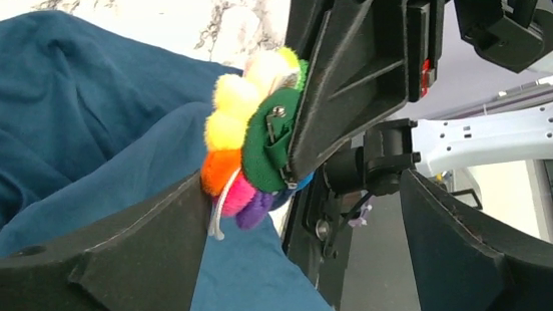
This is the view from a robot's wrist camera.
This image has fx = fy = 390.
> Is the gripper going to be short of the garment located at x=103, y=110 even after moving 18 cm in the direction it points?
No.
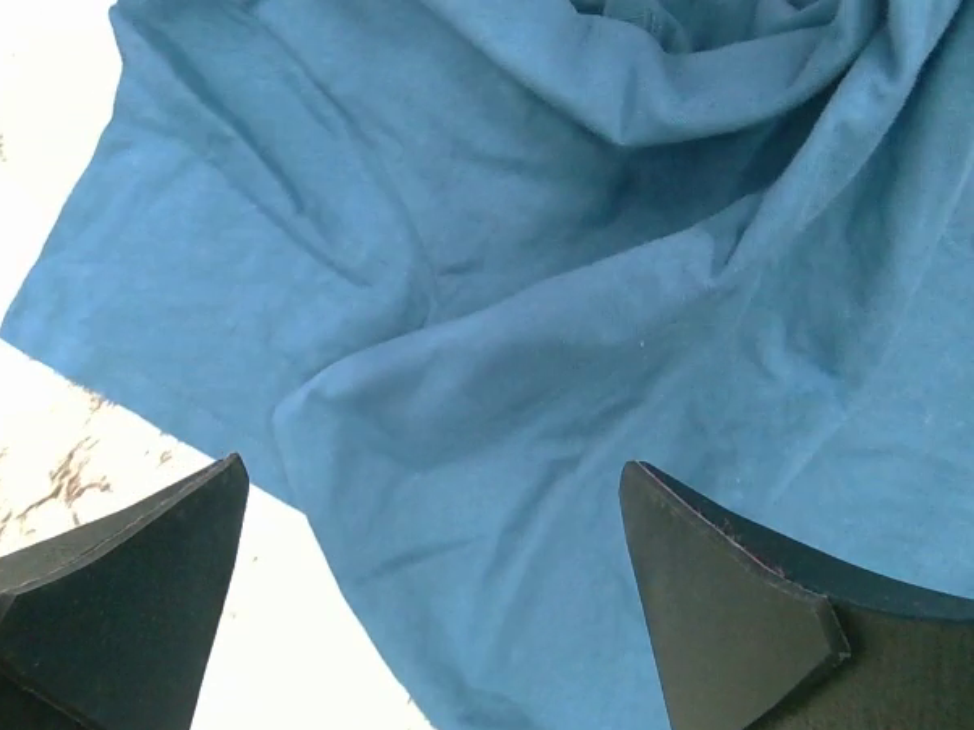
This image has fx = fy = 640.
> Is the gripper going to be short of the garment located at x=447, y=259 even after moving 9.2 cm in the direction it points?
Yes.
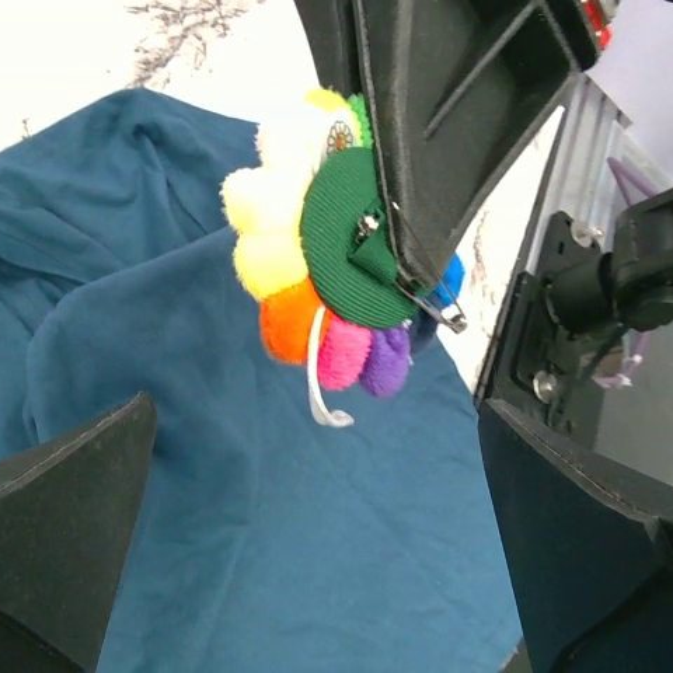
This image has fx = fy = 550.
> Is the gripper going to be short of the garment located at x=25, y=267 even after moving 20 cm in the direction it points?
No.
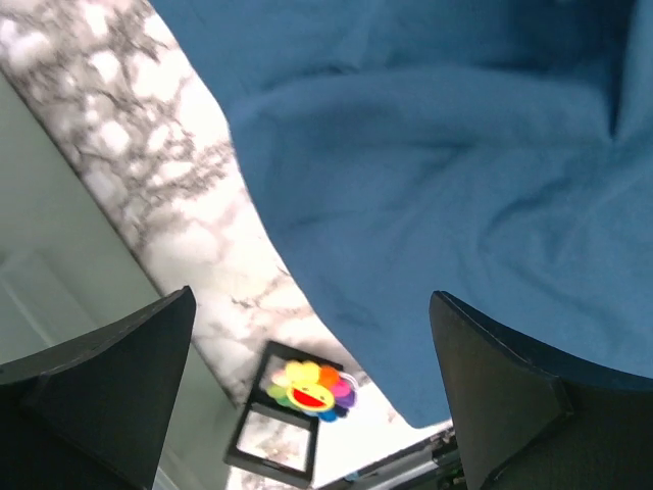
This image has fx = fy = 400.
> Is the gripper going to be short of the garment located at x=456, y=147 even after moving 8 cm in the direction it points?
Yes.
